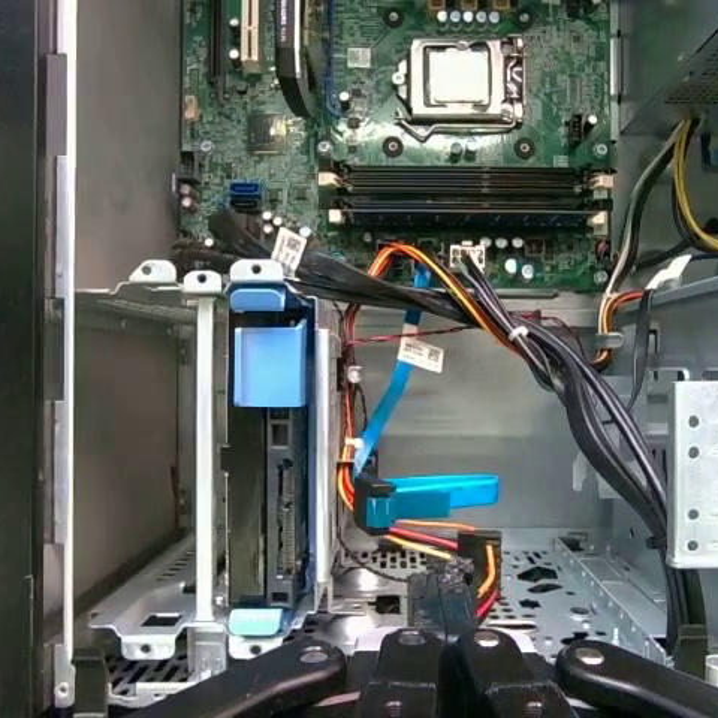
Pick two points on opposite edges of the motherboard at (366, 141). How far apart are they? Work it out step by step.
True span ≈ 24.5 cm
Edge pixels: (182, 138), (614, 146)
Span in pixels = √((614 - 182)² + (146 - 138)²) = 432 px
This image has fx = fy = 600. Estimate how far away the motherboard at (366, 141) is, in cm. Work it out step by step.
Depth = focal length · true span / span in pixels = 600 · 24.5 / 432 = 34.0 cm
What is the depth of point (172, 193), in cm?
32.2
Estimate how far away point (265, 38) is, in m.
0.33
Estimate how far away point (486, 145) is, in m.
0.34
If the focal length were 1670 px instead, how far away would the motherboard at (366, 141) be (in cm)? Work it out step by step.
Depth = focal length · true span / span in pixels = 1670 · 24.5 / 432 = 94.7 cm
